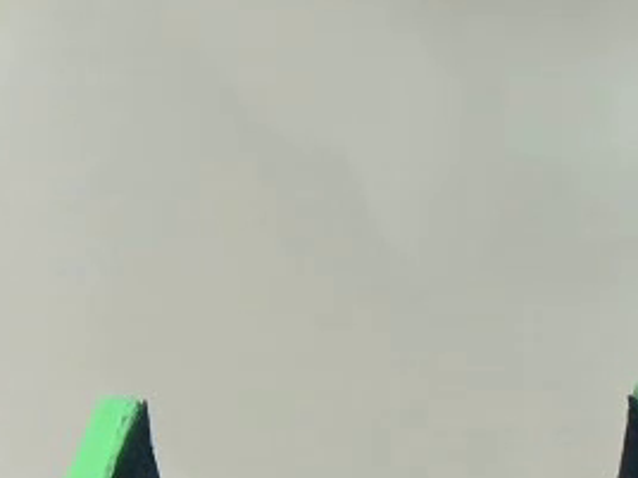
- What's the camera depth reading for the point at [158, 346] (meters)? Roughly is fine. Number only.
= 0.31
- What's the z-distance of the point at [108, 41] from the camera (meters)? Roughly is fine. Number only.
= 0.39
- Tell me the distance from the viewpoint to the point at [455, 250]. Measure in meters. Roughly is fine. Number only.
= 0.32
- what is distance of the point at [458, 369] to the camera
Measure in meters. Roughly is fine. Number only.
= 0.30
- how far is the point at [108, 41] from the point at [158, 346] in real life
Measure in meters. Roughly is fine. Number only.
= 0.16
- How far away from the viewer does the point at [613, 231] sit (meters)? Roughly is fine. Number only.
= 0.32
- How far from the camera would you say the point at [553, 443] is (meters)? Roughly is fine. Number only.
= 0.28
